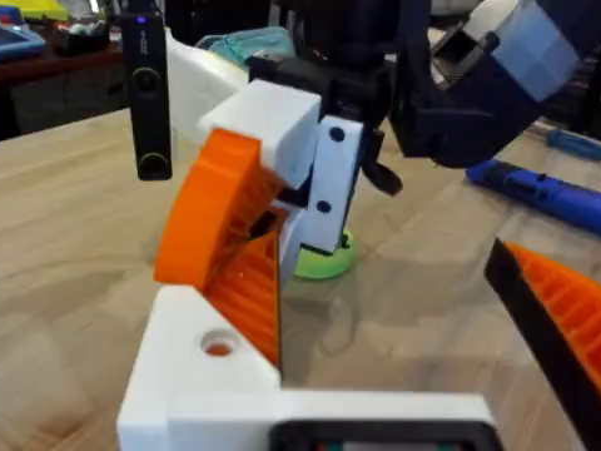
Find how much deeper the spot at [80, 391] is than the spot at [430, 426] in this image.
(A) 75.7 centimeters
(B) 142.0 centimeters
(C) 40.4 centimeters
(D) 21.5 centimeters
D
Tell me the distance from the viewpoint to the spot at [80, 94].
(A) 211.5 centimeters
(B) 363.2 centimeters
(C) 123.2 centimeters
A
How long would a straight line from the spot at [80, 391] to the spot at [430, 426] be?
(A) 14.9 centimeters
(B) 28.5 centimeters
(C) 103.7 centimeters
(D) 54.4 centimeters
B
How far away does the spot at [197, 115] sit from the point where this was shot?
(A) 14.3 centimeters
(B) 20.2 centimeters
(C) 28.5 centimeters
C
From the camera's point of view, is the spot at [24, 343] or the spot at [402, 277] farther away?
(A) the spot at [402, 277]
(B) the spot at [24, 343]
A
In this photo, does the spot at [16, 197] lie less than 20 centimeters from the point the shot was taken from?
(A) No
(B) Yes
A
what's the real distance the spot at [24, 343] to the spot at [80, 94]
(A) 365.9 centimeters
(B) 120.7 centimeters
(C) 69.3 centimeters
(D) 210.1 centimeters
D
